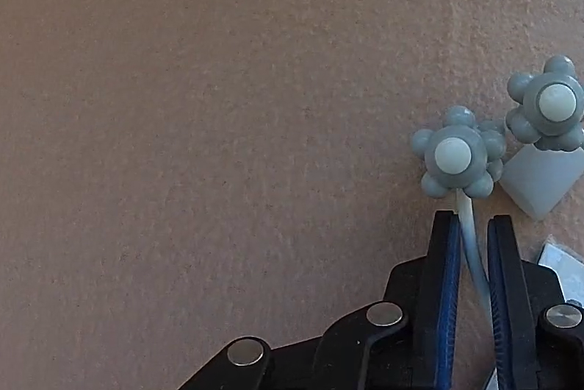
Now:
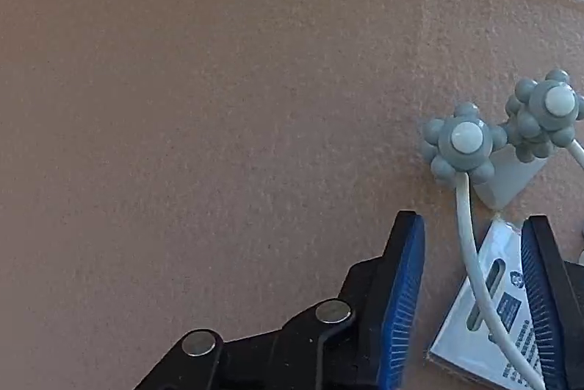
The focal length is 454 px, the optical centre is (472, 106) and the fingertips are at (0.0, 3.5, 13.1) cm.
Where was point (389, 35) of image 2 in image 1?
[416, 38]
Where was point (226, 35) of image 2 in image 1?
[225, 50]
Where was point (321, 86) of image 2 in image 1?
[341, 103]
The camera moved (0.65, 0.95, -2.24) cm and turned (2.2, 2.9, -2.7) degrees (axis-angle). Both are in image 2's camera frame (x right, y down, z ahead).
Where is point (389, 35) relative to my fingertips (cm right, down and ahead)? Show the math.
Same point in image 1: (416, 38)
Lens distortion: small
Corrected for the turn = (416, 38) rotated by (-2.2, -2.9, 2.7) degrees = (396, 52)
Disparity in y = 52 - 35 = 17 px
Pixels from centre = 52 - 106 = -54 px
Depth = (focal length * move down - pixels from centre * move ahead) / disparity = (454 * 0.95 - (-54) * (-2.24)) / 17 = (431.3 - 120.96) / 17 = 310.34 / 17 = 18.3 cm
Right of the camera = (x - centre x) * depth / focal length = (389 - 472) * 18.3 / 454 = -3.3 cm
Down from the camera = (y - centre y) * depth / focal length = (35 - 106) * 18.3 / 454 = -2.9 cm
Offset = (right, down, depth) - fingertips = (-3.3, -2.9, 18.3) - (0.0, 3.5, 13.1) = (-3.3, -6.4, 5.2) cm
Would the fingertips close on that exact spot? no
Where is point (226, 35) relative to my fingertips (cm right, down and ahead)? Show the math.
Same point in image 1: (225, 50)
Lens distortion: too large to triangulate
Estimated depth: about 14.5 cm
Right of the camera: about -8.9 cm
Down from the camera: about -2.5 cm
Offset = (right, down, depth) - fingertips = (-8.9, -2.5, 14.5) - (0.0, 3.5, 13.1) = (-8.9, -6.0, 1.4) cm
Would the fingertips close on that exact spot? no
